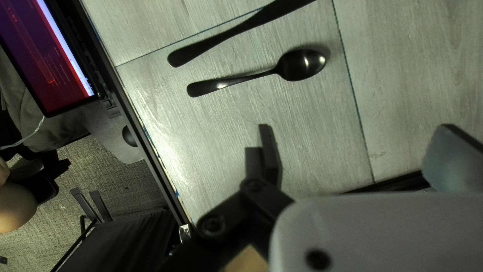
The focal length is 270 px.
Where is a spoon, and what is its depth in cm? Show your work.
Pixel: (300, 63)
Edge pixels: (187, 91), (325, 58)
Span in pixels = √((325 − 187)² + (91 − 58)²) = 142 px
Physical span ≈ 19.8 cm
Depth = focal length × physical span / span in pixels = 270 × 19.8 / 142 = 37.6 cm
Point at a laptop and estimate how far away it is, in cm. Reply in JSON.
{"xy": [49, 43], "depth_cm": 38.4}
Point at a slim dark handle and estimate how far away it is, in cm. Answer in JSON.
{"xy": [200, 88], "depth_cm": 39.1}
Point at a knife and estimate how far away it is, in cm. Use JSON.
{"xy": [178, 59], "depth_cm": 37.8}
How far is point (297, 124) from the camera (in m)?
0.41
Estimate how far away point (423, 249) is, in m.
0.07
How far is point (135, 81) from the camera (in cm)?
39.2
